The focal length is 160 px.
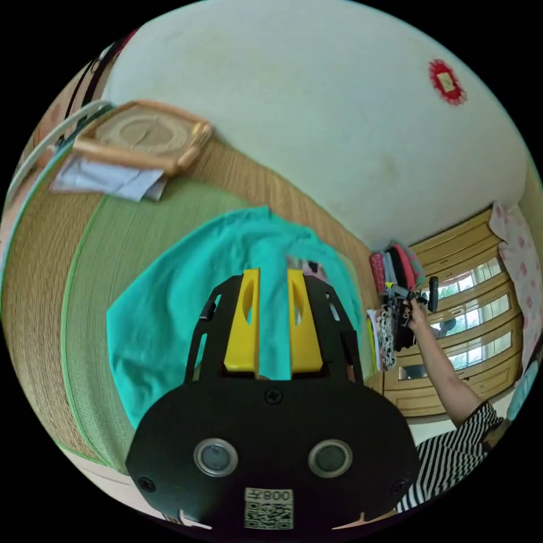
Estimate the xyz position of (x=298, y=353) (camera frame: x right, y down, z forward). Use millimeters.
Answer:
(11, 34, 67)

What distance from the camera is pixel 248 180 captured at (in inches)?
20.89

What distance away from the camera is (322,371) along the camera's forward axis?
0.201 feet

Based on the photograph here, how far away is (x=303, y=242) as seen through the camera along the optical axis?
2.035 ft

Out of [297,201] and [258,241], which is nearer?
[258,241]

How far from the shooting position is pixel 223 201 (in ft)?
1.39

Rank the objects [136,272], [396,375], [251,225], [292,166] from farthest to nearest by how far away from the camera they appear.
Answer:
[396,375] > [292,166] > [251,225] > [136,272]

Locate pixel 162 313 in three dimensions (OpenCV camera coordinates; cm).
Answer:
(-20.2, 6.6, 24.5)

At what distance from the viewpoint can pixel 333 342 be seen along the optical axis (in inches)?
2.75

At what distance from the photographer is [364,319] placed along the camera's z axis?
0.83 metres

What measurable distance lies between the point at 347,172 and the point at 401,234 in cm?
99.7

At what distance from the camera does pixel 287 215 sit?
625mm

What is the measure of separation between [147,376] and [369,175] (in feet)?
3.72

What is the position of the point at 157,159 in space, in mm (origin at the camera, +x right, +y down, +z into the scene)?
(-259, -262, 238)

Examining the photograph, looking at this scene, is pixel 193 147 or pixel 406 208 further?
pixel 406 208

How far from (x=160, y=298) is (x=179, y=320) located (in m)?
0.05

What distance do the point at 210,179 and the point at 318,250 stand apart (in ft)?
1.65

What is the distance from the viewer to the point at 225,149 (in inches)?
19.98

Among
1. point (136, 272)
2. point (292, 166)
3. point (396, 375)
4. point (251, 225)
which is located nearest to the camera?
point (136, 272)

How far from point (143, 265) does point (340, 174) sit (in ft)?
2.96

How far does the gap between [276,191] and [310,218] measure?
0.750 feet

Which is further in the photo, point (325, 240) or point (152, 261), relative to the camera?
point (325, 240)

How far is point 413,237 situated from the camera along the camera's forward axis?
1.23 metres
